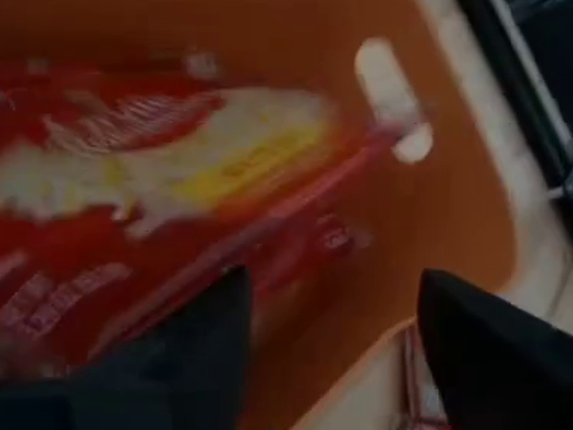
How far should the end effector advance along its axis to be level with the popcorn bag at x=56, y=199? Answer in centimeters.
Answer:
4.1 centimeters
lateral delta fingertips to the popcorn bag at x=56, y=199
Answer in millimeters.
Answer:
82 millimeters left
